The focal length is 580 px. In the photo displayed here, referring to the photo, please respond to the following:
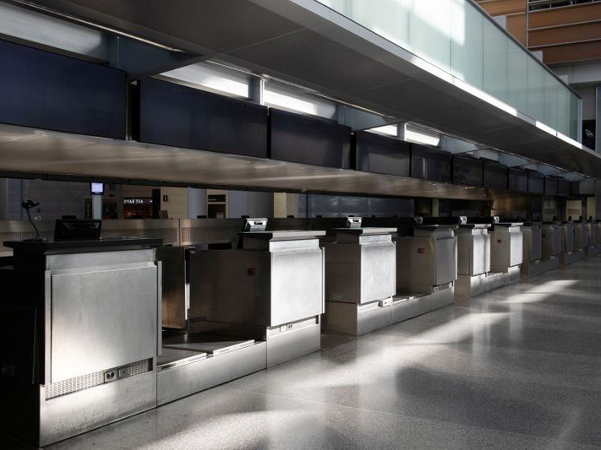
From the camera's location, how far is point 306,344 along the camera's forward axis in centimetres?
679

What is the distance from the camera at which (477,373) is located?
19.4ft

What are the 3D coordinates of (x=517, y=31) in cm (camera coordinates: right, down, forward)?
(975, -869, 2590)

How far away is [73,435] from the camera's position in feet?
13.6

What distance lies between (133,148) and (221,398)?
2529 millimetres

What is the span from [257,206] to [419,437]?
12992 mm

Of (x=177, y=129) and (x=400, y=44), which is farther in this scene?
(x=400, y=44)

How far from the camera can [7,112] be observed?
434 centimetres

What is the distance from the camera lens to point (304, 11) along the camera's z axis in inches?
168

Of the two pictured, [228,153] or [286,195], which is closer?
[228,153]

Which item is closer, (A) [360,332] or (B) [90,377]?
(B) [90,377]

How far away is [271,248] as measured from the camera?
20.2 ft

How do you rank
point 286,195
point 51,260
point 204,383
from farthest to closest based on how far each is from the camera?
point 286,195 → point 204,383 → point 51,260

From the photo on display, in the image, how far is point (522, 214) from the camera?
21935mm

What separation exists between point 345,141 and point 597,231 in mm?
20920

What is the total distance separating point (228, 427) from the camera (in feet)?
14.1

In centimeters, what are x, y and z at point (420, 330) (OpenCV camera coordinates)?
(173, 152, 831)

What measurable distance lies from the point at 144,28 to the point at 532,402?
443 centimetres

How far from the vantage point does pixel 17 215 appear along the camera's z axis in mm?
15134

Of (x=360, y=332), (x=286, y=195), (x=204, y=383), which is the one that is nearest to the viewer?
(x=204, y=383)

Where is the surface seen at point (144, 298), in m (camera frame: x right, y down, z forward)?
(-1.28, 0.60, 4.72)

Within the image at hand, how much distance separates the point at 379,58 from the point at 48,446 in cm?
432

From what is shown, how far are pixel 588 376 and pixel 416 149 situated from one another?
19.6ft
